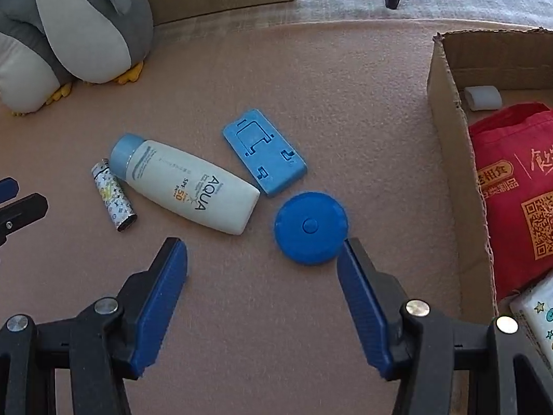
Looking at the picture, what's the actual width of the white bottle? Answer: 1.8 inches.
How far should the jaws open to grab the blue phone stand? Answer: 1.5 inches.
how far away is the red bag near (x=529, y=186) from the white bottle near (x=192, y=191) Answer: 8.9 inches.
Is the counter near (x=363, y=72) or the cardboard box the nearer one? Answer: The cardboard box.
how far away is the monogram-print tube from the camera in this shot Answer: 10.5 inches.
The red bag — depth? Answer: 5.4 inches.
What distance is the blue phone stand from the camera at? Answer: 9.7 inches.
